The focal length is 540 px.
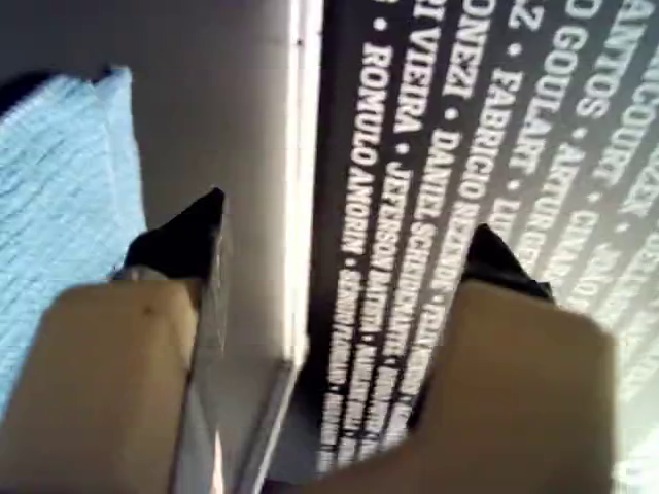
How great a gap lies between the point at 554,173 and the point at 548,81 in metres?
0.112

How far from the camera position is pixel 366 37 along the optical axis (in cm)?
54.5

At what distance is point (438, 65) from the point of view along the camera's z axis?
1.792ft

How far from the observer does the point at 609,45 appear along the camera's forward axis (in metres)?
0.494

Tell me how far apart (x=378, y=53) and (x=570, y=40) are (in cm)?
18.0

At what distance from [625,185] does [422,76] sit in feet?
0.836

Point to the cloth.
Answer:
(51, 175)

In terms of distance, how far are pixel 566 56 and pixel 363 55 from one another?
0.194m

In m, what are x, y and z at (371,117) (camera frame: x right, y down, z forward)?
(0.076, -0.152, 0.608)

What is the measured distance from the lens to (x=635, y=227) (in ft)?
2.040

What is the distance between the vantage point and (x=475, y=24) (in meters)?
0.509

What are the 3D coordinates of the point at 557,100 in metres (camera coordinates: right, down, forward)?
(0.255, -0.154, 0.541)

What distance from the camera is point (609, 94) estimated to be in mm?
525

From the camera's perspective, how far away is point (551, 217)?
2.100ft

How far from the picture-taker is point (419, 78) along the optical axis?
56.2cm
